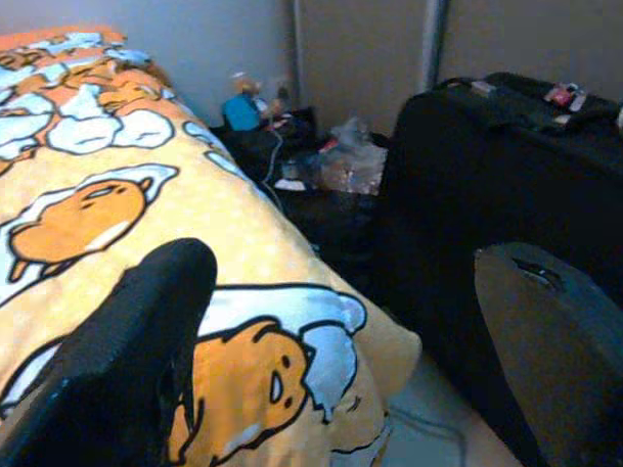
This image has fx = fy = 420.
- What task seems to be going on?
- No clear task is visible; the open gripper isn't holding anything and seems to be moving or waiting beside the bed.
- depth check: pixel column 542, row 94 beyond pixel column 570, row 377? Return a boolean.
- True
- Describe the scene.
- A bed with a yellow-orange cover printed with cartoon egg characters fills the left side. A large black suitcase-like object stands on the right, and between them at the back is a dark, cluttered area with a clear plastic bag and a small blue and tan item. Two dark gripper fingers reach in from the bottom corners.
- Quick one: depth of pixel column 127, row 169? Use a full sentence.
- The depth at pixel column 127, row 169 is 53.3 centimetres.
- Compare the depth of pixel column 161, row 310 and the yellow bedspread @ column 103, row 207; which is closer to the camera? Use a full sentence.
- Between pixel column 161, row 310 and the yellow bedspread @ column 103, row 207, the one that comes first in depth is pixel column 161, row 310.
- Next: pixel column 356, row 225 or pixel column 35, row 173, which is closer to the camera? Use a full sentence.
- In this photo, of pixel column 356, row 225 and pixel column 35, row 173, the one closer to the camera is pixel column 35, row 173.
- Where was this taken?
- It appears to be a bedroom, in the narrow space beside a bed.
